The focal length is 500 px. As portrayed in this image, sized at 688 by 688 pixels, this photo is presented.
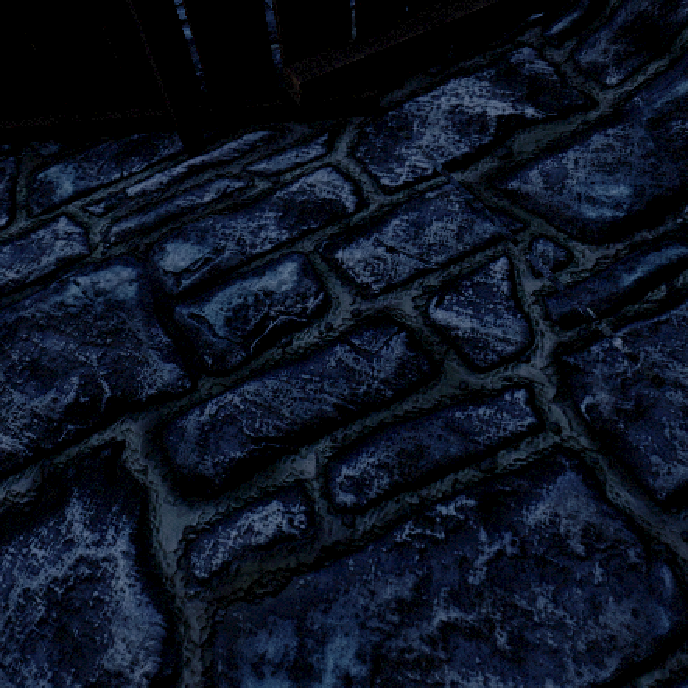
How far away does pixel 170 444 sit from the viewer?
1.64 metres

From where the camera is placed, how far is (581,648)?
1327 millimetres

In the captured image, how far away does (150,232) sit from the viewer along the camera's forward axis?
216 cm

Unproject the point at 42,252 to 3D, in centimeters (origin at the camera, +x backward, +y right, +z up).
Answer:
(-214, -139, 42)

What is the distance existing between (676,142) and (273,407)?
198 cm

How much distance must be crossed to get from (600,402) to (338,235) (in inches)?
43.8

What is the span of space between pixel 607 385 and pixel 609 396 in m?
0.04

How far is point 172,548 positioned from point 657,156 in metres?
2.38

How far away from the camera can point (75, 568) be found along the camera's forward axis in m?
1.44

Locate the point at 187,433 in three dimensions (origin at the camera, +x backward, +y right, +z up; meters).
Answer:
(-1.66, -0.54, -0.31)

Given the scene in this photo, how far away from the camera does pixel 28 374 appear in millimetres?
1808

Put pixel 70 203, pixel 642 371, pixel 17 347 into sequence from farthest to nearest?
pixel 70 203 > pixel 17 347 > pixel 642 371

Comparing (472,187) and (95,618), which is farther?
(472,187)

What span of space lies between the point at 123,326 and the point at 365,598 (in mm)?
1318

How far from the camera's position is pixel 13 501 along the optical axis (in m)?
1.55

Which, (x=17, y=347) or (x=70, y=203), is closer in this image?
(x=17, y=347)

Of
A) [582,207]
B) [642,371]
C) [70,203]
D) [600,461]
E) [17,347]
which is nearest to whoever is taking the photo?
[600,461]

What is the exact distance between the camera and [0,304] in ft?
6.55

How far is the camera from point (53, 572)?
1439mm

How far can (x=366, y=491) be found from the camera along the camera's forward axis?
1.54m

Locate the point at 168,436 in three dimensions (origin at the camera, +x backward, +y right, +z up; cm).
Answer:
(-165, -61, -32)

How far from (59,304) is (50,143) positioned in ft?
3.87

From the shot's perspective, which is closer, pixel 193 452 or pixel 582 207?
pixel 193 452
